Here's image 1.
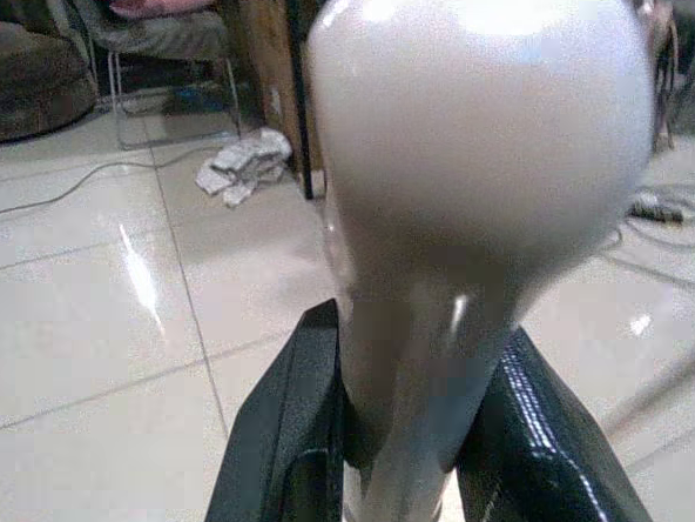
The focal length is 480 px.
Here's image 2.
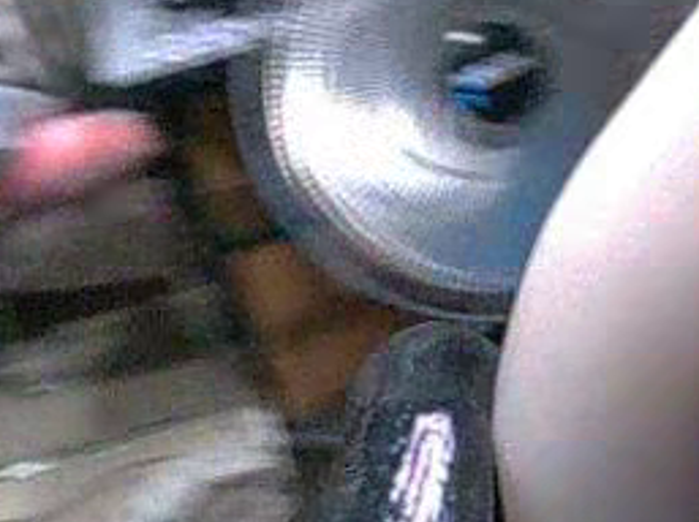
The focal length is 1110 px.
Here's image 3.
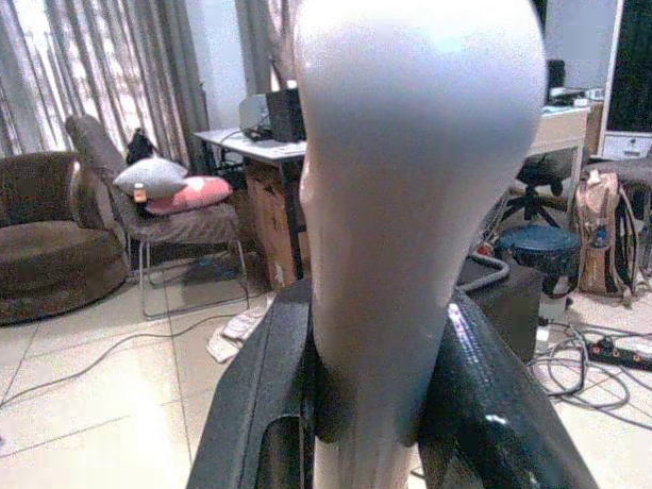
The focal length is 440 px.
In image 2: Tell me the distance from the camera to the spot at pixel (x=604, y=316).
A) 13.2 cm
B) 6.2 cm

B

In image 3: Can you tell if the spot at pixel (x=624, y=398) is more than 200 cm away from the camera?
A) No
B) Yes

A

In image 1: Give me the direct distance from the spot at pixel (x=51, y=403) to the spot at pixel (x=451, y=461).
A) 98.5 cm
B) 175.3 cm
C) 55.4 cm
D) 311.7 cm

A

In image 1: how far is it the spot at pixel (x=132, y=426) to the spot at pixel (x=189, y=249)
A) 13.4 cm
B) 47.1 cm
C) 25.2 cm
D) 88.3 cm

B

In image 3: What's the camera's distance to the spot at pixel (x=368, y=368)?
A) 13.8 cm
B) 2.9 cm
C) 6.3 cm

C

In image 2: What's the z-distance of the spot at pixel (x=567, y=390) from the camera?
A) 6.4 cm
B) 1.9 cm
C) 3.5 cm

A

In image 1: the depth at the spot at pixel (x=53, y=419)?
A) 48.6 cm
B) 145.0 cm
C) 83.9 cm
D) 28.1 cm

C

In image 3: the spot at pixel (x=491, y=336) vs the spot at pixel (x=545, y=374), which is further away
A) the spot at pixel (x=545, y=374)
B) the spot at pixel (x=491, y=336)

A

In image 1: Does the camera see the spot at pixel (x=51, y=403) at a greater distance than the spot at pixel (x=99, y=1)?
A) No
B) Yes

A

